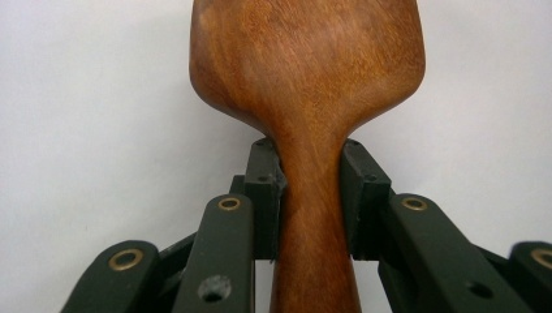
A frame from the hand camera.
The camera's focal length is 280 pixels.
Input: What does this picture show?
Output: It shows a smooth brown wooden object with a wide, paddle-like head and a narrow handle between the dark jaws of your gripper, against a plain whitish background.
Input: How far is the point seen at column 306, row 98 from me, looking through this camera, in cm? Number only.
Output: 8.9
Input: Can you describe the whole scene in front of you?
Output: Your dark gripper reaches in from the bottom of the view, with a jaw on either side of the narrow handle of a polished brown wooden object. The object widens into a broad head that runs out of view at the top. Behind it is a plain whitish surface with nothing else on it in view.
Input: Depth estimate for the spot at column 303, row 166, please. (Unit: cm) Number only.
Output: 8.8
